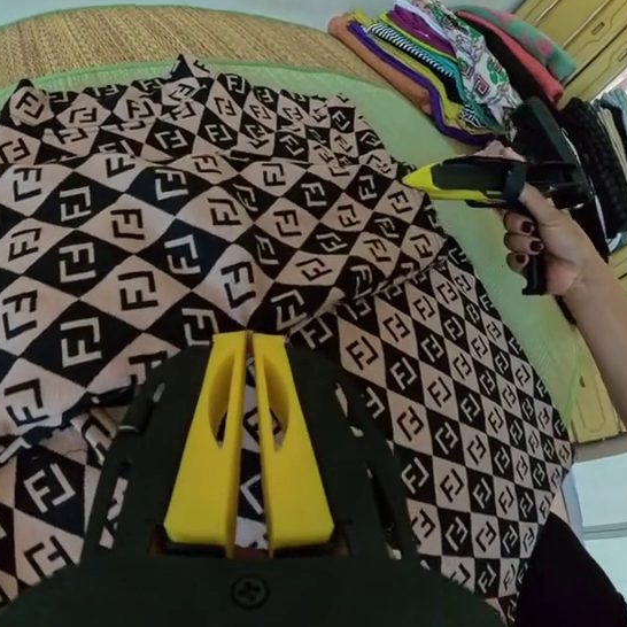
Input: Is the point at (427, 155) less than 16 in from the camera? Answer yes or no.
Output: no
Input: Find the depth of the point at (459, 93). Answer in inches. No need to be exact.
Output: I'd estimate 23 in.
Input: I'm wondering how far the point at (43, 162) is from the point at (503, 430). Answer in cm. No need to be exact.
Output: The distance is about 49 cm.
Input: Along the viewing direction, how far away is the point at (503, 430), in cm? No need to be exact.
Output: The camera is 30 cm from the point at (503, 430).
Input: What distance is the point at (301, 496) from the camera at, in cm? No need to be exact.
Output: Its depth is about 7 cm.
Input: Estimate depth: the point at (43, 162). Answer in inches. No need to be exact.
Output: 7 in, roughly.
